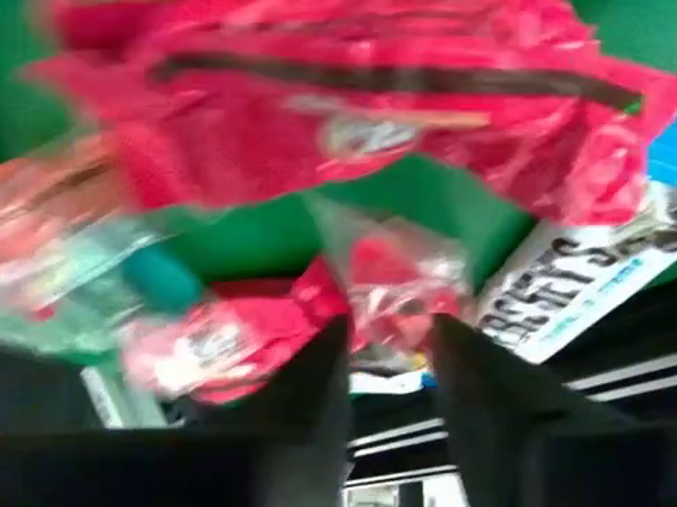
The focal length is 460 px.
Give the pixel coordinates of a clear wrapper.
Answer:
[381,304]

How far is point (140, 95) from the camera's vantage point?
61 mm

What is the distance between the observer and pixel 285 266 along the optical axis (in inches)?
4.87

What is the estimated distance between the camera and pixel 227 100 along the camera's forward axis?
0.201ft

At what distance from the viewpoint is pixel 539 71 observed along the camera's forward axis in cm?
5.7

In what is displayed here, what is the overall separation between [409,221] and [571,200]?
4.1 cm

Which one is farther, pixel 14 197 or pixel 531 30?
pixel 14 197

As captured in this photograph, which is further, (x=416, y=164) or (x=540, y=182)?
(x=416, y=164)

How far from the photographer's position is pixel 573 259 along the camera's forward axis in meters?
0.094

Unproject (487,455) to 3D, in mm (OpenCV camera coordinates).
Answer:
(24, 32, 72)

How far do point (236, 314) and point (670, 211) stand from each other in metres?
0.101

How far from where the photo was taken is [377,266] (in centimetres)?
10.4

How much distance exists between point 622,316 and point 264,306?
0.315 feet

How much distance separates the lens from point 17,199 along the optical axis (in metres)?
0.092

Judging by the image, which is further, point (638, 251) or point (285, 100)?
point (638, 251)

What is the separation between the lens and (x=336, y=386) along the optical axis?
74mm

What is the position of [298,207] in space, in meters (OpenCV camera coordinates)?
(-0.009, -0.010, 0.104)
